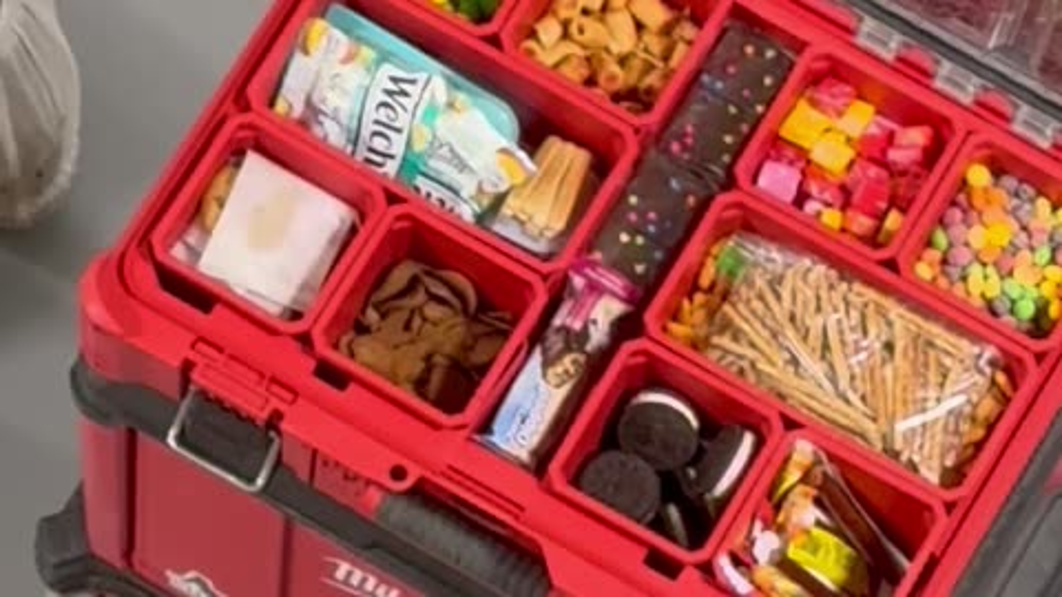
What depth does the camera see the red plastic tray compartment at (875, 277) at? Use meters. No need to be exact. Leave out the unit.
2.2
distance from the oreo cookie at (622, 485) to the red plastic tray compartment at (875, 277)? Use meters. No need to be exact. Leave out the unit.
0.2
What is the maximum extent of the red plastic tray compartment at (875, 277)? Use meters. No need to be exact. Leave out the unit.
0.2
